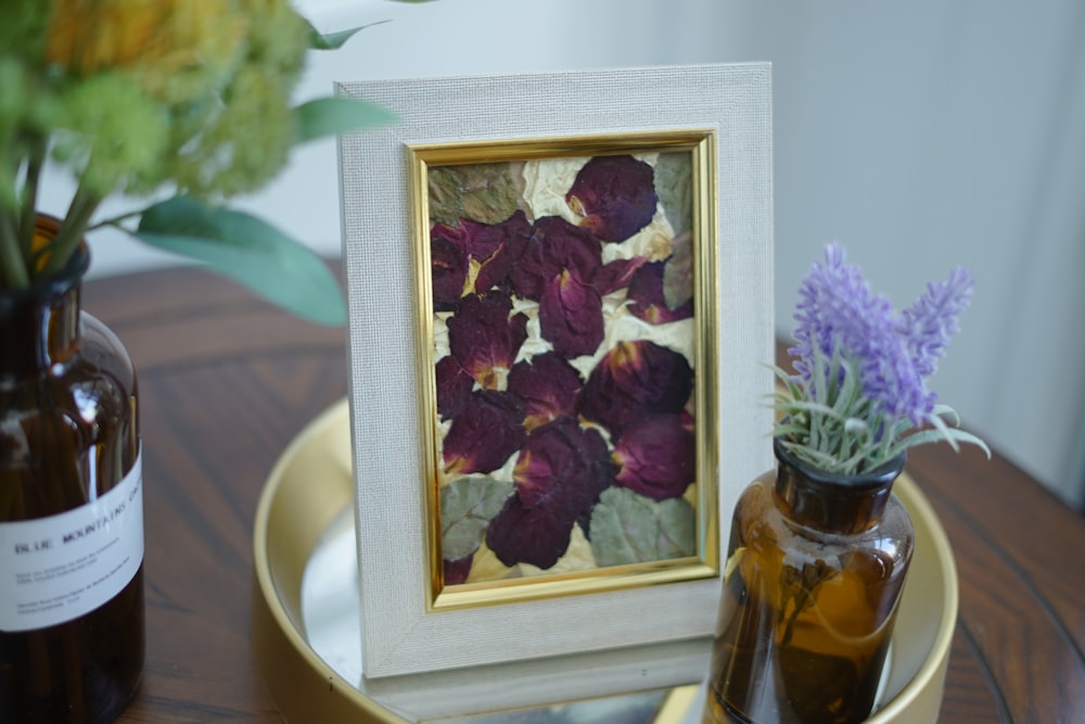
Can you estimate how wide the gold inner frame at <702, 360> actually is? Roughly 10.5 centimeters.
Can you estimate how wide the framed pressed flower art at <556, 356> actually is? Roughly 14.8 centimeters.
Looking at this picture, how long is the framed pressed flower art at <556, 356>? Roughly 20.8 centimeters.
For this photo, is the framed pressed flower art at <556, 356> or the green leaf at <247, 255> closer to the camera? The green leaf.
